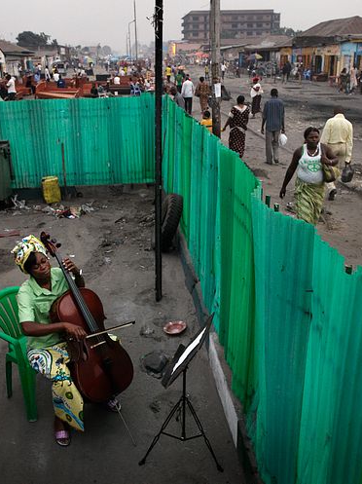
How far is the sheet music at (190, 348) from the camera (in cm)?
303.1
